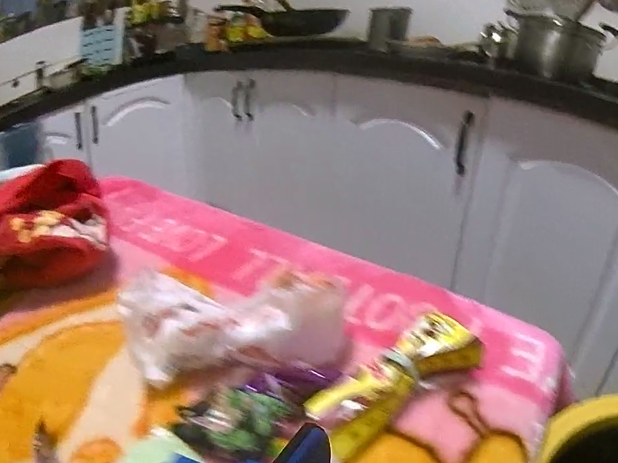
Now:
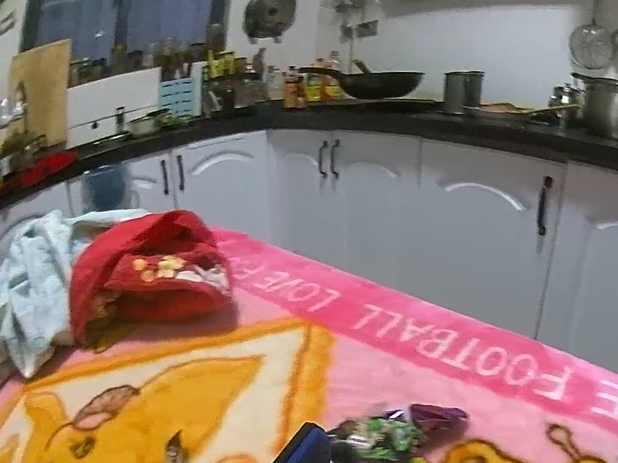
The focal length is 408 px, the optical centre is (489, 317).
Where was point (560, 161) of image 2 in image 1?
[482, 95]
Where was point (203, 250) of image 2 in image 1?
[85, 201]
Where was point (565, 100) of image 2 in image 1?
[496, 38]
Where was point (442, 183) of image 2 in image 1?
[357, 120]
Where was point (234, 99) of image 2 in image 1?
[156, 44]
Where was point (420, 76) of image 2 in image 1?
[344, 14]
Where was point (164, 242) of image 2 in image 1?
[46, 197]
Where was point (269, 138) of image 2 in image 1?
[186, 82]
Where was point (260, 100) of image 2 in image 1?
[181, 44]
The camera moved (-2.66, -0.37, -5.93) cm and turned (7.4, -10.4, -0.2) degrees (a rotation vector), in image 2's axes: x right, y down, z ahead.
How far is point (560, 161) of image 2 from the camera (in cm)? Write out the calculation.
Match in image 1: (482, 95)
Lens distortion: too large to triangulate
Depth ≈ 77.1 cm
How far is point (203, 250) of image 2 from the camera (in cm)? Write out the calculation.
Match in image 1: (85, 201)
Lens distortion: too large to triangulate
Depth ≈ 38.3 cm
